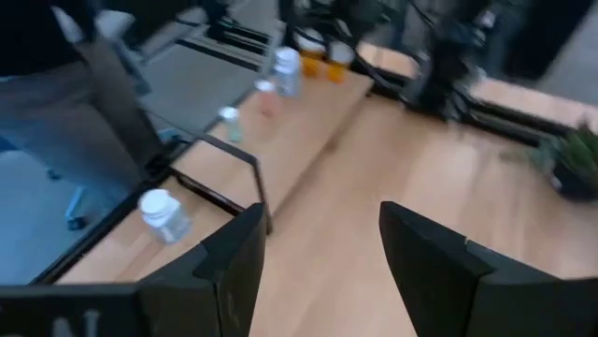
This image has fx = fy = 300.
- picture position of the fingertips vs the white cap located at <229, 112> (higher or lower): lower
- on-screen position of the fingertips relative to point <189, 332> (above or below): above
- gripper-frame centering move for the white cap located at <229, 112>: left by 12.8 centimeters, down by 3.7 centimeters
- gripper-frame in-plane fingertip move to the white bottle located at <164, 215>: left by 20.2 centimeters, down by 16.0 centimeters
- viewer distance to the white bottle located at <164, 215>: 42.4 centimeters
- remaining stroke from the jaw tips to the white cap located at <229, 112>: 40.2 centimeters
